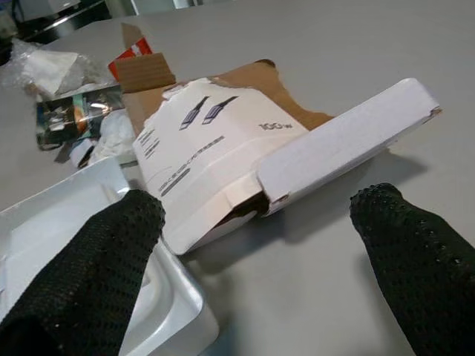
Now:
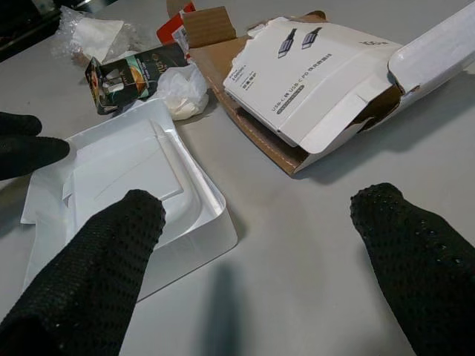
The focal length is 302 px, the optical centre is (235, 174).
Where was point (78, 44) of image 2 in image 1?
[29, 76]
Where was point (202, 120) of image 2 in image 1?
hidden
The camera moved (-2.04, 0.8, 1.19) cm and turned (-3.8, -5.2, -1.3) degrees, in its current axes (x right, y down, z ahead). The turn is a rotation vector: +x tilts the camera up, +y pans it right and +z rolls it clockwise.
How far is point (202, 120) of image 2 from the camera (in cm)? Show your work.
Match in image 1: hidden, so can't triangulate
Depth ≈ 26.6 cm
